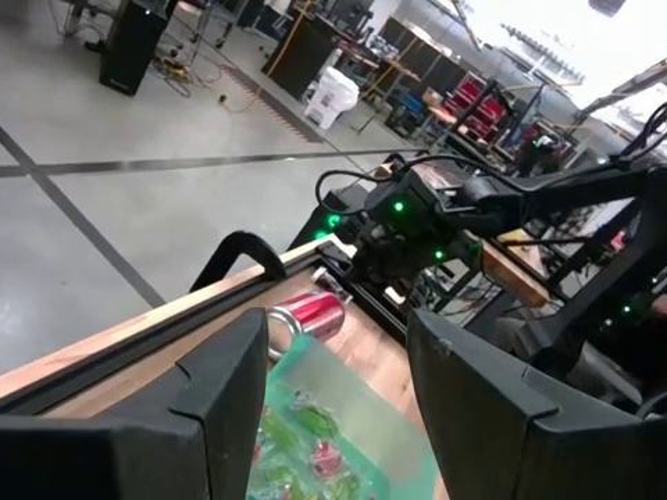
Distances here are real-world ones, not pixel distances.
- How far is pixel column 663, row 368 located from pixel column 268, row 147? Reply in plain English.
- The vector from pixel column 663, row 368 to pixel column 268, row 147 has a length of 10.0 feet.
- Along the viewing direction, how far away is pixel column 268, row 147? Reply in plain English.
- The camera sees pixel column 268, row 147 at a depth of 12.6 feet.
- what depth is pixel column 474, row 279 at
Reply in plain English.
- In this image, the depth of pixel column 474, row 279 is roughly 9.4 feet.
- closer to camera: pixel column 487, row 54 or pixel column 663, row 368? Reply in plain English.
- Weighing pixel column 487, row 54 against pixel column 663, row 368 for camera distance, the nearer is pixel column 663, row 368.
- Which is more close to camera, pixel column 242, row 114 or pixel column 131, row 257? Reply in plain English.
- Out of pixel column 242, row 114 and pixel column 131, row 257, closest to the camera is pixel column 131, row 257.
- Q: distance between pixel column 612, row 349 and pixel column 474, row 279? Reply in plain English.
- Pixel column 612, row 349 and pixel column 474, row 279 sit about 3.7 feet from each other.
